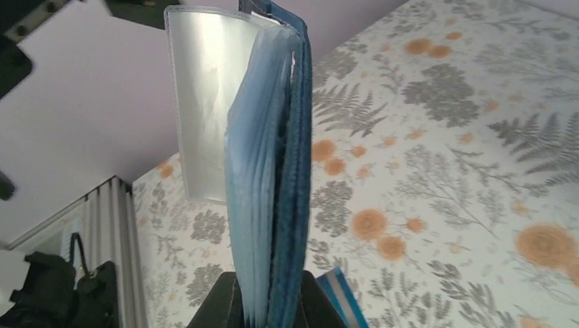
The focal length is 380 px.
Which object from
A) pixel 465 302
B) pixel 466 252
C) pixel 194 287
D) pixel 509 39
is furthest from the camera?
pixel 509 39

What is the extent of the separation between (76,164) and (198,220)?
30.1 cm

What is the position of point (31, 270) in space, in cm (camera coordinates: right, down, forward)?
(-30.6, 12.6, 42.6)

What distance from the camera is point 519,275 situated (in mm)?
368

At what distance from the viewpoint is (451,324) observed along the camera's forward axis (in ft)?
1.20

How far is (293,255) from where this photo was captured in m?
0.07

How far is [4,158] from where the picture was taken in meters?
0.63

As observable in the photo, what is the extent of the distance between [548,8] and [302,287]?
0.65m

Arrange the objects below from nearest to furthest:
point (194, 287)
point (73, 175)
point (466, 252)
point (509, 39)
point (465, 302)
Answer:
point (465, 302)
point (466, 252)
point (194, 287)
point (509, 39)
point (73, 175)

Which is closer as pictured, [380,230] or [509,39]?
[380,230]

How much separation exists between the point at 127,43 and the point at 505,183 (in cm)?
57.3

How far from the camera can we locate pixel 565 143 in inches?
16.85

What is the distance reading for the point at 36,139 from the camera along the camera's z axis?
635 millimetres

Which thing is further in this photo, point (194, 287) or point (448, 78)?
point (448, 78)

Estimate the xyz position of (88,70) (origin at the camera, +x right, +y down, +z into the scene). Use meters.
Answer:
(-0.334, -0.155, 0.599)

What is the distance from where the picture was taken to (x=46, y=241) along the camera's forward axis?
0.71m

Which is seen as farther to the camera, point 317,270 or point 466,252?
point 317,270

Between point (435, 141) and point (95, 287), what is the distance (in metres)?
0.53

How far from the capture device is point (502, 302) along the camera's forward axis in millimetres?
360

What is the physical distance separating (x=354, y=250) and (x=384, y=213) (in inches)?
2.30

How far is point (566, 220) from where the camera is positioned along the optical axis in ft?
1.25

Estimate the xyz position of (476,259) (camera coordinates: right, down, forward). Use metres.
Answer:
(0.186, 0.096, 0.391)
